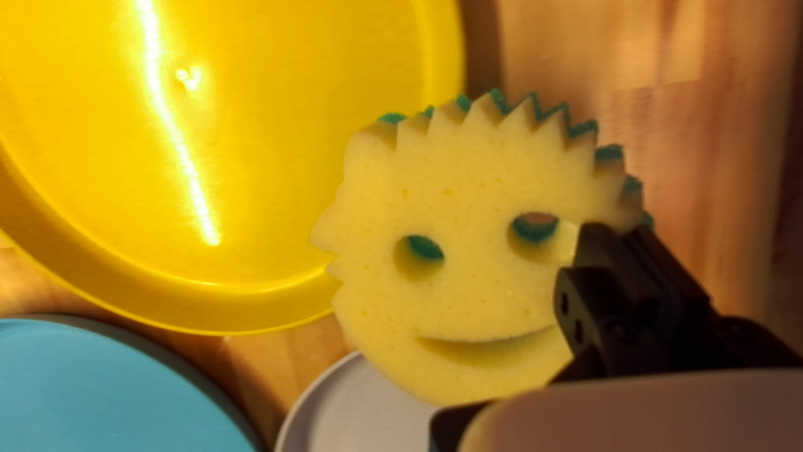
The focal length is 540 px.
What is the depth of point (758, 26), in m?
0.212
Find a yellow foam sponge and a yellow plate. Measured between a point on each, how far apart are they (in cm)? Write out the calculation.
Yellow foam sponge: at (478, 179), depth: about 15.0 cm
Yellow plate: at (137, 123), depth: about 25.7 cm
Gap across the image: about 15.1 cm
Depth gap = 25.7 - 15.0 = 10.7 cm
Straight-line distance = sqrt(gap across the image^2 + depth gap^2) = sqrt(15.1^2 + 10.7^2) = 18.5 cm
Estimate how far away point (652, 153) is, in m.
0.237
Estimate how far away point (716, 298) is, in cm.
26.2
